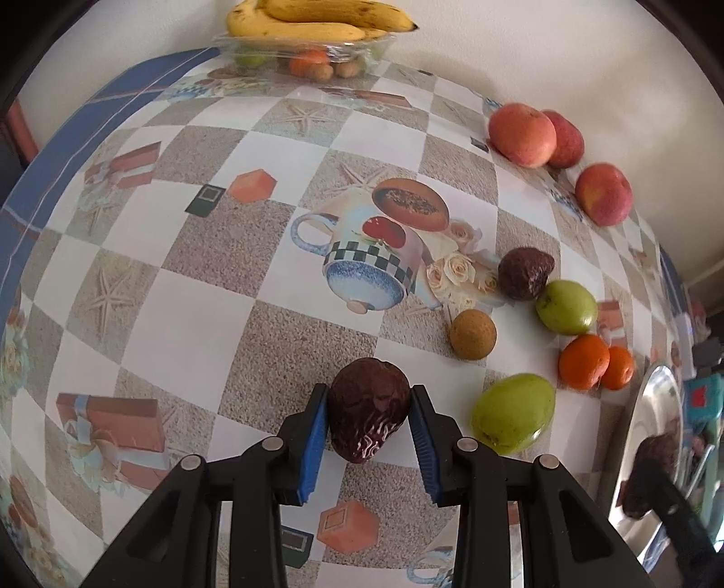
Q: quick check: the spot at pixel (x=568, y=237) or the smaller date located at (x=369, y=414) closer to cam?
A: The smaller date located at (x=369, y=414).
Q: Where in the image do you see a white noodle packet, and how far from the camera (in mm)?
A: I'd need a view that shows the white noodle packet, and this one doesn't.
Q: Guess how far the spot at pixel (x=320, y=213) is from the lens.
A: 157 mm.
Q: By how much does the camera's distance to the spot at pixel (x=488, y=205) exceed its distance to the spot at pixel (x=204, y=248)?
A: 48 mm.
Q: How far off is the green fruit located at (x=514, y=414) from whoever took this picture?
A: 110 mm.
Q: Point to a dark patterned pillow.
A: I can't spot any dark patterned pillow.
